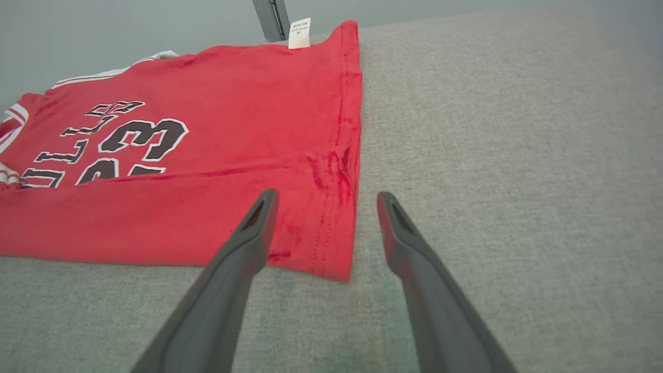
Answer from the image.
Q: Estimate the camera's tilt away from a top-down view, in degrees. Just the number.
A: 34
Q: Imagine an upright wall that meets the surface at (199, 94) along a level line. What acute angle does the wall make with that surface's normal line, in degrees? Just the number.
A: 5
